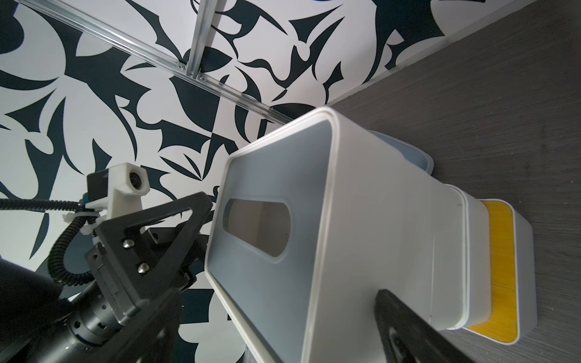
How far apart are the spot at pixel [254, 150] and the spot at pixel [56, 294] in real space, point to point? In cm, please.
21.0 centimetres.
Distance from camera: which is greater, the spot at pixel [56, 294] or the spot at pixel [194, 147]?
The spot at pixel [194, 147].
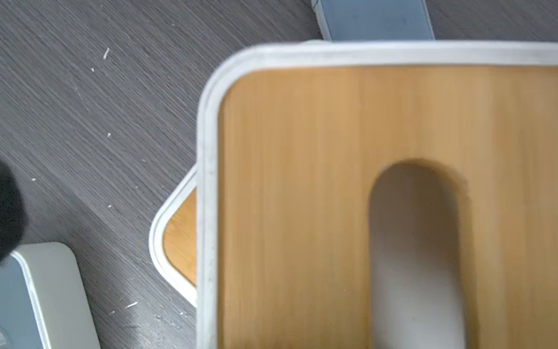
How far apart are the spot at pixel [66, 204] and the spot at pixel [159, 320] in real space, point to point? In cm, please.
12.3 centimetres.
Distance from camera: which is greater, the spot at pixel [360, 47] or the spot at pixel [128, 113]?
The spot at pixel [128, 113].
